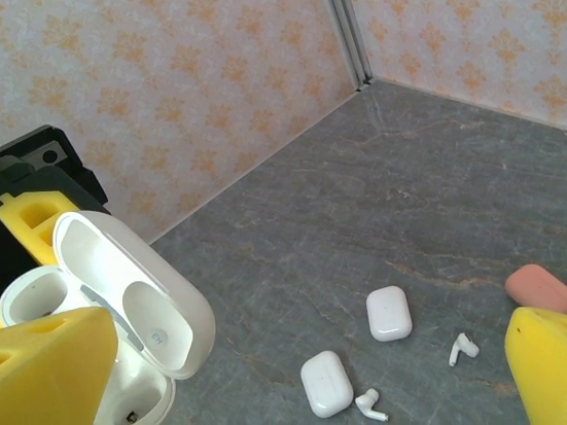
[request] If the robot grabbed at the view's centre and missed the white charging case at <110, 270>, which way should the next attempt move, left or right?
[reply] Left
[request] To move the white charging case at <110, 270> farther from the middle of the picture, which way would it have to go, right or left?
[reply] Left
